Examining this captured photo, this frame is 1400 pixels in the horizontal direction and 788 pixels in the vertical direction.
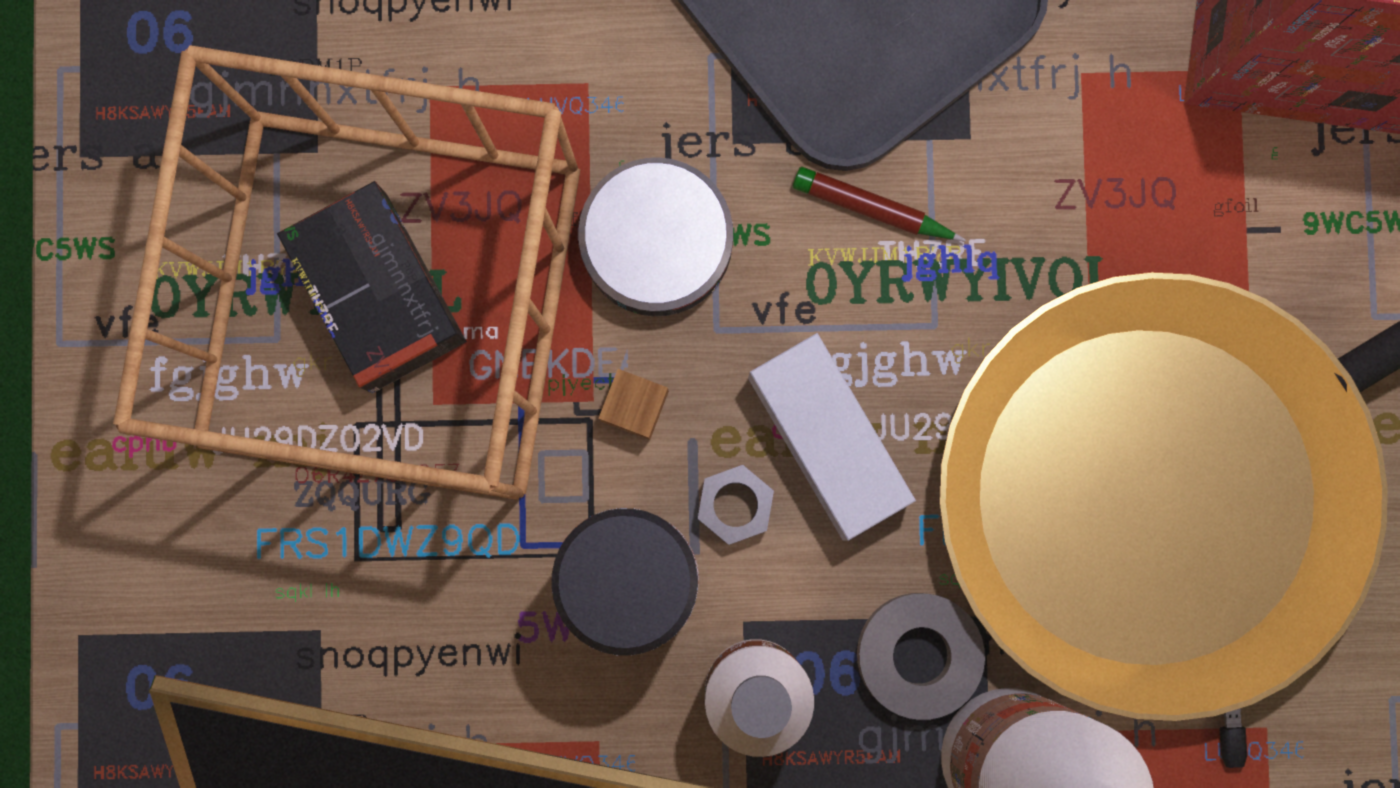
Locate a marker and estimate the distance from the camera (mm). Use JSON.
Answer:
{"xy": [869, 204], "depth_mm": 1107}

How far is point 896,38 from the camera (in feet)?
3.691

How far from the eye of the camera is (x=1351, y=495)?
1.081 metres

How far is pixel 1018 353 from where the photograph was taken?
1.085 metres

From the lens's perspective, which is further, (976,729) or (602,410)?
(602,410)

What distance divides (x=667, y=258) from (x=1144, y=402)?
27.8 cm

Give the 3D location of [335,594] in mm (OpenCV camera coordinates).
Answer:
(-203, 112, 1105)

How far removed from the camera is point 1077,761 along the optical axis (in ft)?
2.879

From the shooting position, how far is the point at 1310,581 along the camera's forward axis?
3.579 feet

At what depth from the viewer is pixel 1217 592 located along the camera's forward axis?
1.100m

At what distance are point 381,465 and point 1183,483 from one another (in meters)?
0.449

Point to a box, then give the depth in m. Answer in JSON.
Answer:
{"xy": [371, 287], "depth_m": 1.072}

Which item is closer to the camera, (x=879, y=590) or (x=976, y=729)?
(x=976, y=729)

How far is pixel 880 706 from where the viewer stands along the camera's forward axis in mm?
1100

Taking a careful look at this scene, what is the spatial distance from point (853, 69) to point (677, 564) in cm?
31.4

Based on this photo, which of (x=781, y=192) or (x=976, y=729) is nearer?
(x=976, y=729)

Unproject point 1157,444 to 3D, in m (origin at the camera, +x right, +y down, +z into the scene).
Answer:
(0.255, 0.028, 1.107)

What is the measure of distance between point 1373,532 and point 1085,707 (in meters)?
0.181

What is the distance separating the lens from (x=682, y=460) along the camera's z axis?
111.0 centimetres
